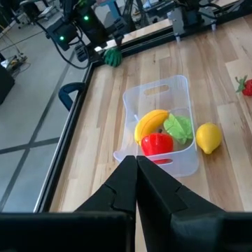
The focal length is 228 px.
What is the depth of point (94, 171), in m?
0.491
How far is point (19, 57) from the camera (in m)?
4.206
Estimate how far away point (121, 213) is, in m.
0.035
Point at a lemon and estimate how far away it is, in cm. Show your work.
Pixel: (209, 137)
Opposite edges: (199, 126), (218, 147)
Apparent span = √((218 - 199)² + (147 - 126)²) = 28 px
Real span ≈ 4.8 cm
Depth = focal length · real span / apparent span = 228 · 4.8 / 28 = 39.1 cm
